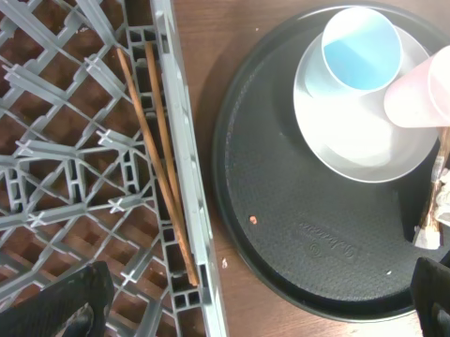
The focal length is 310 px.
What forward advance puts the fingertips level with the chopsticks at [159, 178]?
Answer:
188 millimetres.
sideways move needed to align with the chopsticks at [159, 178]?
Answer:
Left 100 millimetres.
